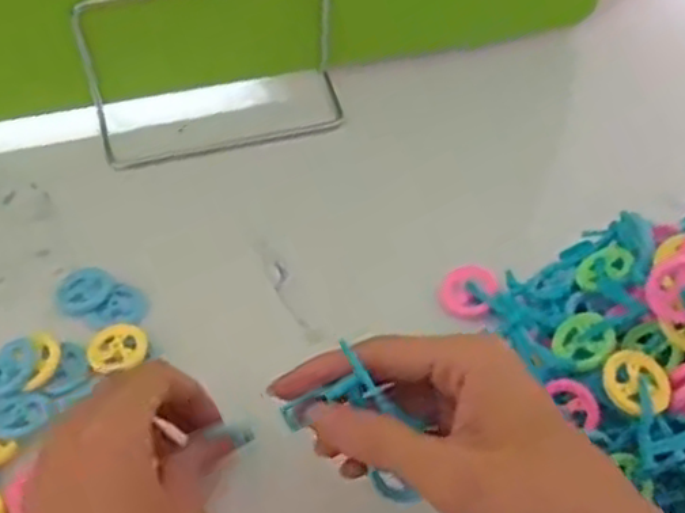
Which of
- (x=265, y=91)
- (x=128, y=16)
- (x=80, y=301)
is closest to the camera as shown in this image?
(x=80, y=301)

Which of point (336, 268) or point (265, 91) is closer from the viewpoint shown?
point (336, 268)

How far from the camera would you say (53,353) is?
1.417ft

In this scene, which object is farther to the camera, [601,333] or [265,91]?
[265,91]

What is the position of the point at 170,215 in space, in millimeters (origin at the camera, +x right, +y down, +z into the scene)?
(-99, -24, 506)

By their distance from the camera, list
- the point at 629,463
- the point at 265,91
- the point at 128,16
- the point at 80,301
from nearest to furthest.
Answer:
the point at 629,463 < the point at 80,301 < the point at 128,16 < the point at 265,91

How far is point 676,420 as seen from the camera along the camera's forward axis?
37.8 centimetres

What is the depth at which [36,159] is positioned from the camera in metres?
0.52

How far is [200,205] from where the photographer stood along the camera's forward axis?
20.02 inches

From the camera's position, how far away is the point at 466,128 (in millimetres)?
541

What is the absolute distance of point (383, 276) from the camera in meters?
0.48

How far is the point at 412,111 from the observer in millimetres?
552

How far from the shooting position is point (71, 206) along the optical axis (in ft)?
1.66

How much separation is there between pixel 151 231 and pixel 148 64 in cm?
10.1

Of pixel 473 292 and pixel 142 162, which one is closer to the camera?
pixel 473 292

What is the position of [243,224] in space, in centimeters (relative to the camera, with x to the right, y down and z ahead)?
(-5.6, -1.8, 50.1)

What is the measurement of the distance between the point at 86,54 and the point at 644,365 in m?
0.35

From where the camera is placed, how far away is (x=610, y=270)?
441 millimetres

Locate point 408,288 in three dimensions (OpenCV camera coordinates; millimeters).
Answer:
(36, 17, 477)

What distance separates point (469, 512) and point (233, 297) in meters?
0.21

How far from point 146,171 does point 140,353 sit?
0.433ft

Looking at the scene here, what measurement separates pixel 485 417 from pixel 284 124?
11.34 inches

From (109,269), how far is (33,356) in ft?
0.23
